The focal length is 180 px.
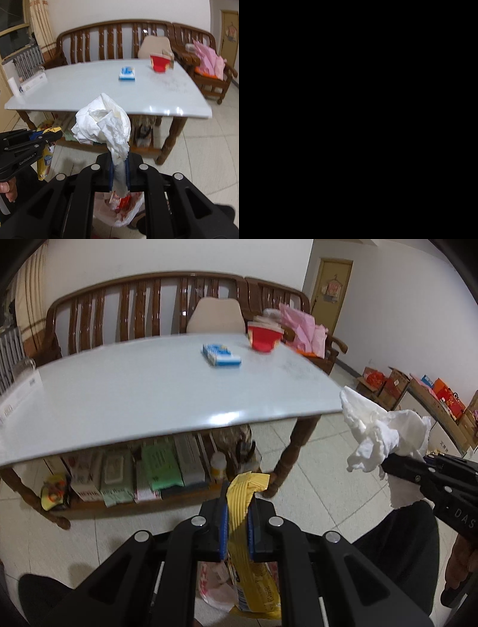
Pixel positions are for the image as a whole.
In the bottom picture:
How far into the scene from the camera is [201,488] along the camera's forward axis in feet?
1.755

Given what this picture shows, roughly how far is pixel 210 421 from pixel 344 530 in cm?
80.4

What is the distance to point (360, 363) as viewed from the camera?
2.088m

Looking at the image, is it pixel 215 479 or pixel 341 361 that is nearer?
pixel 215 479

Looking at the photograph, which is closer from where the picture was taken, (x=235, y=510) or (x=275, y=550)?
(x=275, y=550)

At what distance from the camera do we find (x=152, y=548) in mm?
61

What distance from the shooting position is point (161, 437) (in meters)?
0.237

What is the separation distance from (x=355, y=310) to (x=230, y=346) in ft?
9.175

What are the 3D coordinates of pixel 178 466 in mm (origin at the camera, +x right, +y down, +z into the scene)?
(-178, 78, 526)

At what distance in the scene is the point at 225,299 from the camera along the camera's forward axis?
1079 millimetres

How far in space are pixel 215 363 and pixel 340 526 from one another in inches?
32.52

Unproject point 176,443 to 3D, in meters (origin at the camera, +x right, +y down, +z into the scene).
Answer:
(-0.197, 0.011, 0.571)

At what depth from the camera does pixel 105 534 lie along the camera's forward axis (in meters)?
0.504

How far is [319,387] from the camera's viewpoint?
0.386 m

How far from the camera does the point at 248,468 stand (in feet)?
1.915

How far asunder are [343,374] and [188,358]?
2485 millimetres

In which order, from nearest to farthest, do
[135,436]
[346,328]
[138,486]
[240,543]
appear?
[240,543] → [135,436] → [138,486] → [346,328]
